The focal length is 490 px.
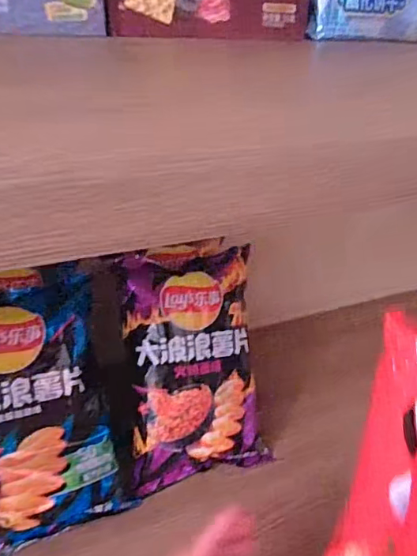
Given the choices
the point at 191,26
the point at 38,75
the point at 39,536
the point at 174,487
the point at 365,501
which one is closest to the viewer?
the point at 365,501

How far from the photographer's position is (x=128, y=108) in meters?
0.53

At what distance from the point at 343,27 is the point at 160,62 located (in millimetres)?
199

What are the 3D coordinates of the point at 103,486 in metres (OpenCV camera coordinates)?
(-0.081, 0.167, 0.394)

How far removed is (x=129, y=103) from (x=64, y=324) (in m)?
0.25

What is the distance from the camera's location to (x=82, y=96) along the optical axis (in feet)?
1.70

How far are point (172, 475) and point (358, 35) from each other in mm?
397

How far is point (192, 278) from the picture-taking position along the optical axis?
0.43 m

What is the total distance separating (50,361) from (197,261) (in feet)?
0.48

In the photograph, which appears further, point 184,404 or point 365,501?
point 184,404

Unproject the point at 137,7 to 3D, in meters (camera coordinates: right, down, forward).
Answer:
(-0.041, -0.167, 0.325)

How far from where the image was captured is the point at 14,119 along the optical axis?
0.51 metres

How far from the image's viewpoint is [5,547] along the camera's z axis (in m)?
0.38

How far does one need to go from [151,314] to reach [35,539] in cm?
19.5

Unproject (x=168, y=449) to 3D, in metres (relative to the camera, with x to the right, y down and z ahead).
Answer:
(-0.031, 0.147, 0.414)

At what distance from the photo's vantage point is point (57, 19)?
311 millimetres

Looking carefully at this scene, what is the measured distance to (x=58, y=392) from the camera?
389 mm

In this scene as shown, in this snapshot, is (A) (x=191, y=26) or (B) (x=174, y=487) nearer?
(A) (x=191, y=26)

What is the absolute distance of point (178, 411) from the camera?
0.41 meters

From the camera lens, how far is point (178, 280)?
42.9 centimetres

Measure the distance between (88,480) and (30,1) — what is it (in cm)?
32.6

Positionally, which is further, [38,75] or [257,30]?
[38,75]

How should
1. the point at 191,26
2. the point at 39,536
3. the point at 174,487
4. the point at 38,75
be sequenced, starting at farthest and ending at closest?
the point at 38,75, the point at 174,487, the point at 39,536, the point at 191,26
